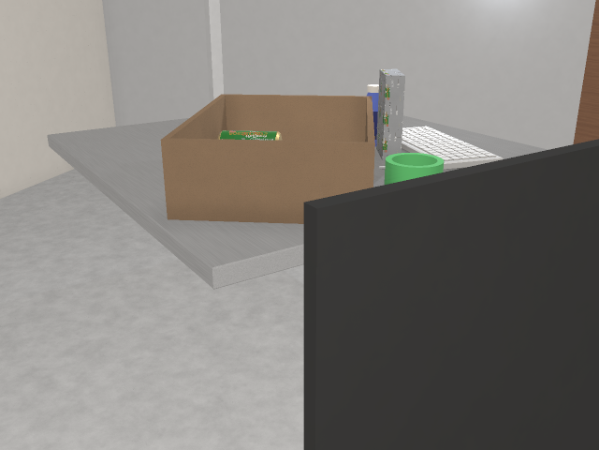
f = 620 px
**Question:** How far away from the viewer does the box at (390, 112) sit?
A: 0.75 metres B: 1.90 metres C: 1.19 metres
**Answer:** C

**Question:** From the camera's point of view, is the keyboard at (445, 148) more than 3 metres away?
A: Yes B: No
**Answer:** B

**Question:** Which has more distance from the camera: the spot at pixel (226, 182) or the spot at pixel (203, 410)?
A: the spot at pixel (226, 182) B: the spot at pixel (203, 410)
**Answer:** B

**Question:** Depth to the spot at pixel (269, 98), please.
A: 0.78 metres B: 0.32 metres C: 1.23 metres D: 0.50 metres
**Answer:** C

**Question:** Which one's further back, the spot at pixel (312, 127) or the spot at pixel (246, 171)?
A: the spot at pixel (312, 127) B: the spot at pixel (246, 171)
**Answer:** A

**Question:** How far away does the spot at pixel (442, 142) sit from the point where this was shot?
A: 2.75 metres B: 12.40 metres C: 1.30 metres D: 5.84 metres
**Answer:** C

